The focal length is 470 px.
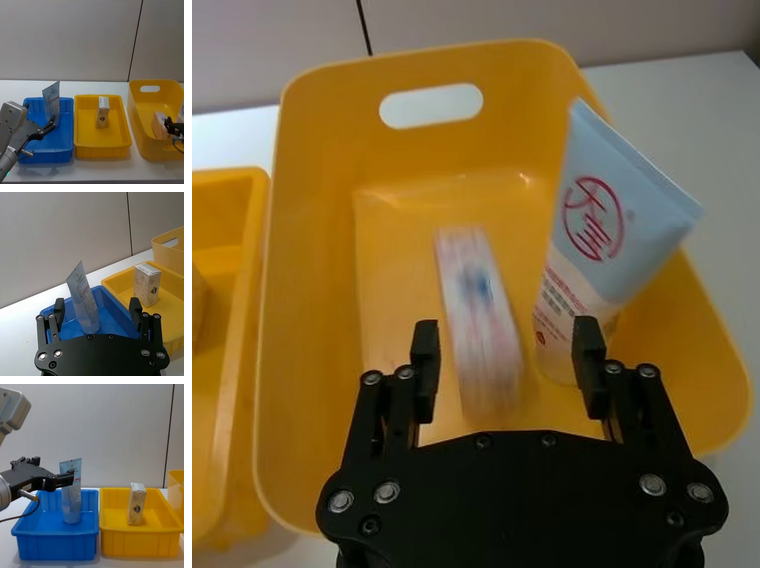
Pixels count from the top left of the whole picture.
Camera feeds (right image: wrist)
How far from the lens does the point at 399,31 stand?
1.377 feet

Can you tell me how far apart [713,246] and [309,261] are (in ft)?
0.930

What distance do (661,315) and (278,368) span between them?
183 mm

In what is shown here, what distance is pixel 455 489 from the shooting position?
0.107m

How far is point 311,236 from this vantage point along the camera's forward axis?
28.9 centimetres

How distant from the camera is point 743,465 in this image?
0.834 feet

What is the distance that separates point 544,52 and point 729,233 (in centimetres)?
19.3

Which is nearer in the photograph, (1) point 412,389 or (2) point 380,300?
(1) point 412,389

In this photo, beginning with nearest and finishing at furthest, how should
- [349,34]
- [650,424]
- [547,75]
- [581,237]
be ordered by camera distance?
[650,424] → [581,237] → [547,75] → [349,34]

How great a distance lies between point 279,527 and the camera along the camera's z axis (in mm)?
253

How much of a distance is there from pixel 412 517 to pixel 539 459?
0.106 feet

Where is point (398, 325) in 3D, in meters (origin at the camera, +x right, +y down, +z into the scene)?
(-0.055, 0.030, 0.331)

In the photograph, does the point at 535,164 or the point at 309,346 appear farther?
the point at 535,164

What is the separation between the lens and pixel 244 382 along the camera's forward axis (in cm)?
24.7

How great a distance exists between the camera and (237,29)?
40.3 centimetres

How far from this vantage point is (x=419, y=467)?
11.3 cm

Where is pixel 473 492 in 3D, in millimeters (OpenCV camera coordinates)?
(-1, 48, 106)

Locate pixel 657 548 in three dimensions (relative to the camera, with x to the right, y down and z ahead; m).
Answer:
(0.037, 0.054, 0.093)

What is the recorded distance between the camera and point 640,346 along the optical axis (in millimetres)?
252

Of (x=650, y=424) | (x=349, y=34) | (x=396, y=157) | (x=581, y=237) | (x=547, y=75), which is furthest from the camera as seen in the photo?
(x=349, y=34)

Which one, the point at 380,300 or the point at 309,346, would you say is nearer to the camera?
the point at 309,346

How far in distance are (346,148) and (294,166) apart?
0.202 feet

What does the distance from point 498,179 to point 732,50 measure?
30.8cm
